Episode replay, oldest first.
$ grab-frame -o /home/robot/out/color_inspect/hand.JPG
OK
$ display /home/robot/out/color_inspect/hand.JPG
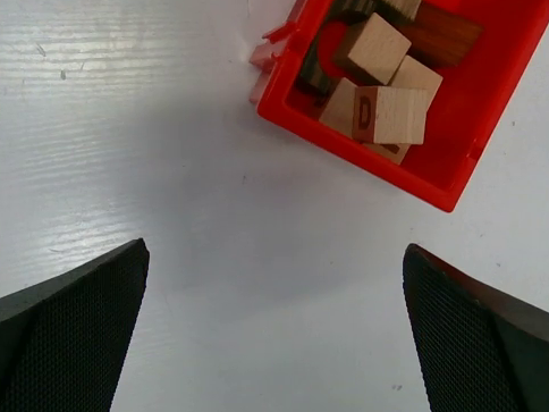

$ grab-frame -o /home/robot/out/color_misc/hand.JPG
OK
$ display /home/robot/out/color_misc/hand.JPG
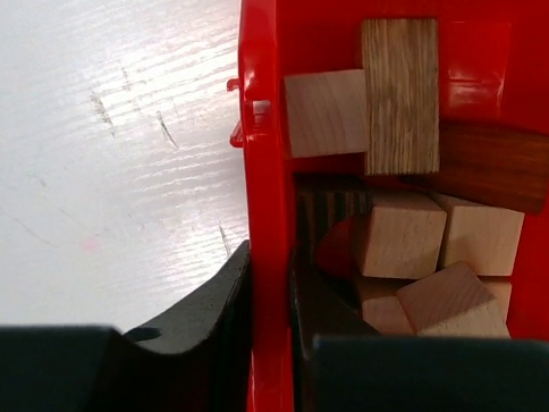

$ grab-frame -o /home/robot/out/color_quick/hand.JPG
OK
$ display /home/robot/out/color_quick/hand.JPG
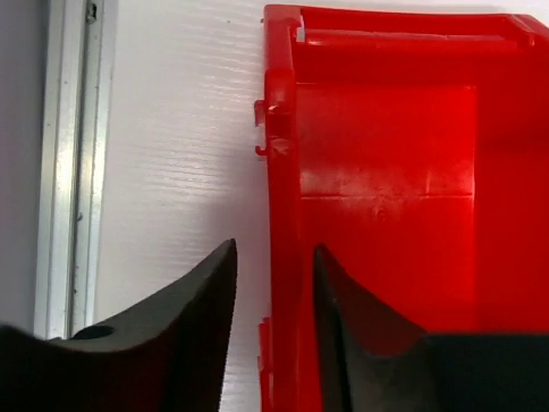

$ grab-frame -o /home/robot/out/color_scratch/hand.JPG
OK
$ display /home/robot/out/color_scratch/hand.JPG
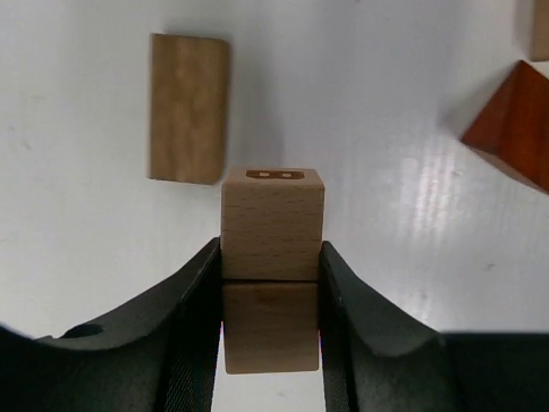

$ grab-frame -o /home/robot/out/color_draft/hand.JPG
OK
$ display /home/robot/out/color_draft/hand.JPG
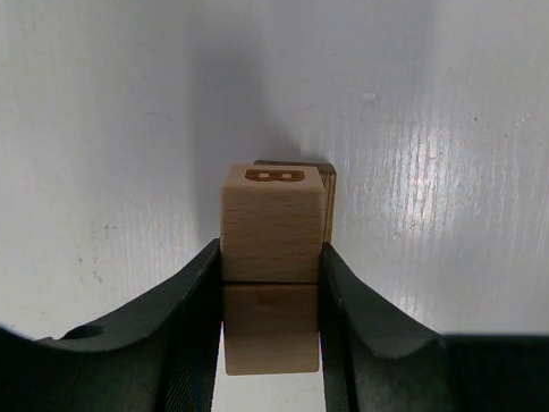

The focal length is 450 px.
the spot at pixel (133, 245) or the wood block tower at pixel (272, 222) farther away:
the spot at pixel (133, 245)
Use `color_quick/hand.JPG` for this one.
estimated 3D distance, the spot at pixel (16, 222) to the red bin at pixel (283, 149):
16.4cm
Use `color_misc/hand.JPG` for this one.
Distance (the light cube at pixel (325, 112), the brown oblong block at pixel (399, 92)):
2.7cm
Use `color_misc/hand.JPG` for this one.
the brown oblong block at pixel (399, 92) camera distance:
15.5cm
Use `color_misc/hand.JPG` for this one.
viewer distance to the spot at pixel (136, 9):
18.3cm
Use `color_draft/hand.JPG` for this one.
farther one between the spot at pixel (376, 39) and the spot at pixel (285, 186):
the spot at pixel (376, 39)
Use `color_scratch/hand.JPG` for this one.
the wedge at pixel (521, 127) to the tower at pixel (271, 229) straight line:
10.6cm
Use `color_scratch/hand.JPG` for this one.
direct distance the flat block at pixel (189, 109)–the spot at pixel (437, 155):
10.9cm
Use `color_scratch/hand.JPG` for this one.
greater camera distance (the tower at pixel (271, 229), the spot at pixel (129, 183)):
the spot at pixel (129, 183)
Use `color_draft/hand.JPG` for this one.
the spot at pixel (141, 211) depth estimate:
17.5cm
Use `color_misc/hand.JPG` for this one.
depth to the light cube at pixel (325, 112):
15.6cm
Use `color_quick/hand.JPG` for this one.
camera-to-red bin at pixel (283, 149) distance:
14.0cm
